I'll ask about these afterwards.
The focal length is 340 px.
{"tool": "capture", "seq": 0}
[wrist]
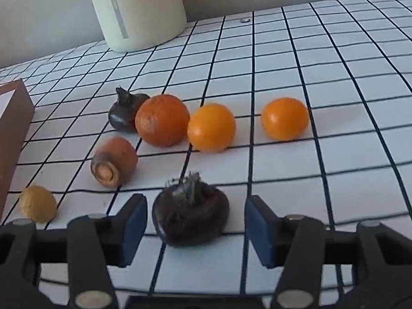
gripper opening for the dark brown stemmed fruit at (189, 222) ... 4.3 cm
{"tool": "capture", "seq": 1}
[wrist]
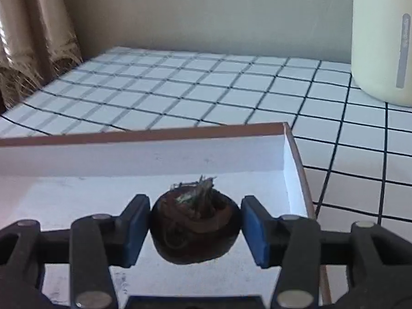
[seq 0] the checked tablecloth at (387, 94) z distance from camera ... 25.5 cm
